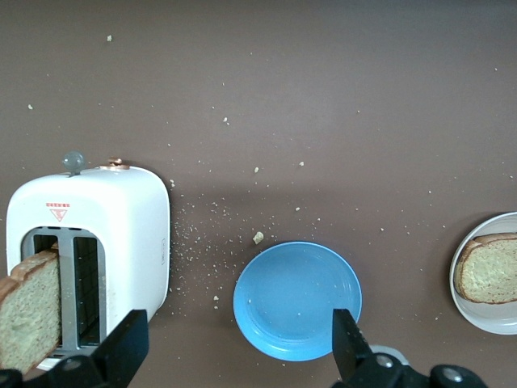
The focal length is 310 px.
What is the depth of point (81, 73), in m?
0.450
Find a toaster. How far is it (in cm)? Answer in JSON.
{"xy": [105, 213], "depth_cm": 31.9}
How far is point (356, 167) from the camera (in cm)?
47.4
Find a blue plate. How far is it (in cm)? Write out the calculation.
Location: (289, 288)
Edge pixels: (255, 347), (336, 253)
Size in pixels = sqrt((336 - 255)**2 + (347 - 253)**2) = 124 px
Physical size ~ 19.7 cm
Depth = focal length * physical size / size in pixels = 310 * 19.7 / 124 = 49.2 cm
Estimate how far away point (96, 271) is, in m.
0.380
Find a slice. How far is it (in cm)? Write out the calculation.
Location: (29, 293)
Edge pixels: (30, 257), (30, 369)
Size in pixels = 369 - 257 = 112 px
Physical size ~ 11.0 cm
Depth = focal length * physical size / size in pixels = 310 * 11.0 / 112 = 30.4 cm
